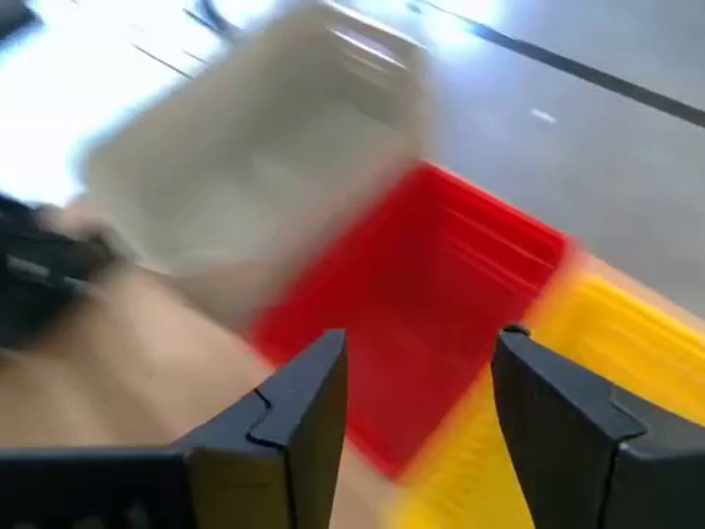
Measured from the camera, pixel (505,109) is 163.6 centimetres away.
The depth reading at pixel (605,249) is 128.4 centimetres.
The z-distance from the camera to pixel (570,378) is 7.7 centimetres.
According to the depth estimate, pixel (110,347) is 52.6 centimetres from the camera.
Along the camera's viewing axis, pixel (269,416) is 6.6 centimetres out.
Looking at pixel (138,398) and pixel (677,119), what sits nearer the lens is pixel (138,398).
